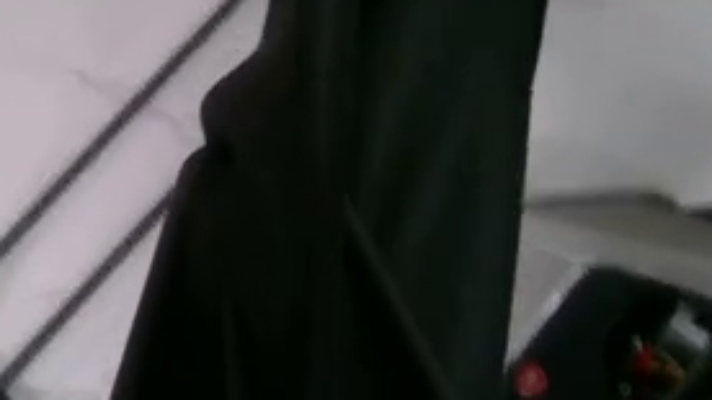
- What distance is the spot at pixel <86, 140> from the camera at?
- It's roughly 1.176 m from the lens.
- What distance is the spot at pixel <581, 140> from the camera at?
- It's roughly 1.159 m from the lens.
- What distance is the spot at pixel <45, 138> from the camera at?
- It's roughly 1.178 m from the lens.
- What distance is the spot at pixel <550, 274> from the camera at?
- It's roughly 0.877 m from the lens.
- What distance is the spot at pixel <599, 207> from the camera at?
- It's roughly 0.883 m from the lens.
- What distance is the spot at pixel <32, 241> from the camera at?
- It's roughly 1.123 m from the lens.
